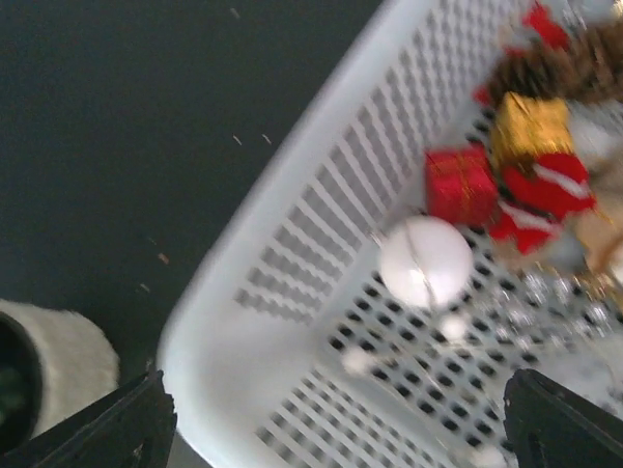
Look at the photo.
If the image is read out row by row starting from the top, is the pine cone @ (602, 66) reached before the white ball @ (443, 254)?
Yes.
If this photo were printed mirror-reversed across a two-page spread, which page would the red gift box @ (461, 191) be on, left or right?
Left.
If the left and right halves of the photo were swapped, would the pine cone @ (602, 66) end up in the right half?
No.
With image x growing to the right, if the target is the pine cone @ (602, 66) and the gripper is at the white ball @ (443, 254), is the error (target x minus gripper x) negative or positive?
Positive.
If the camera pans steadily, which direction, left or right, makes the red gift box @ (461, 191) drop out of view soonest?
Left.
